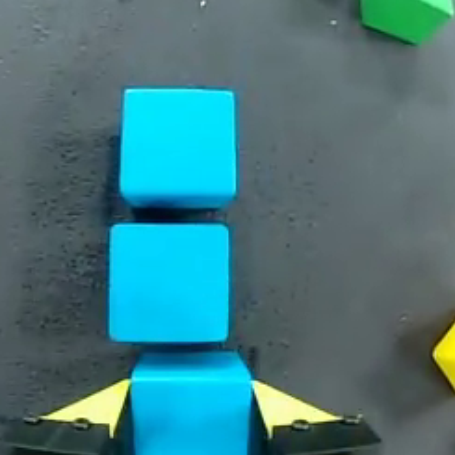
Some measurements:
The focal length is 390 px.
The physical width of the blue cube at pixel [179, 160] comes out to 3.0 centimeters.
